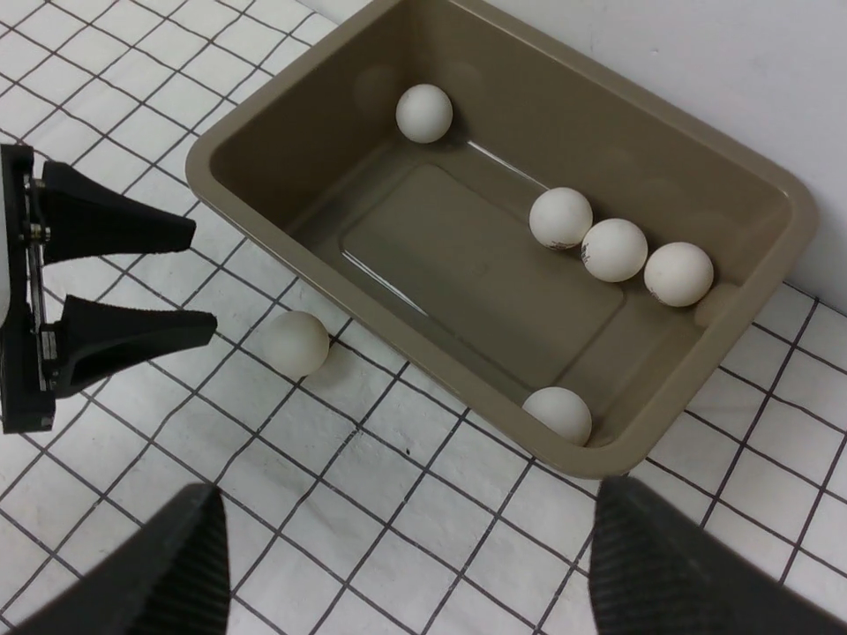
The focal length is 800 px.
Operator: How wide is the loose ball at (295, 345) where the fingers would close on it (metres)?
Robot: About 0.041m, judging by the image.
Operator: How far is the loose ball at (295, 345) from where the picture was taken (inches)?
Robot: Approximately 18.6in.
